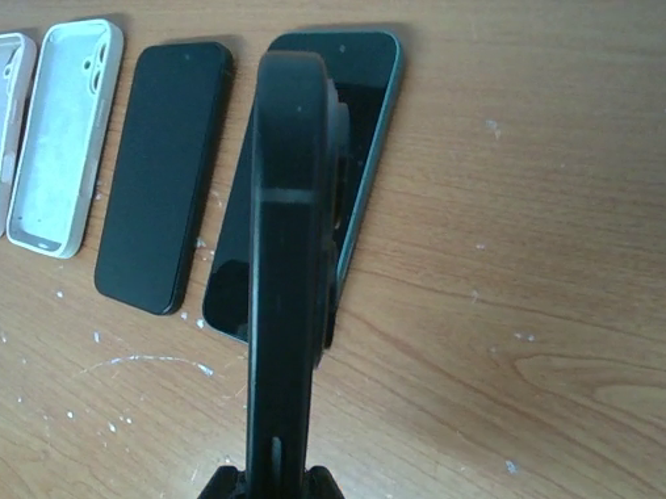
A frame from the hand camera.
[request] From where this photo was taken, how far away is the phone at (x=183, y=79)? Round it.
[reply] About 28 cm
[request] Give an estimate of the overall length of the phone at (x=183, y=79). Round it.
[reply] About 15 cm
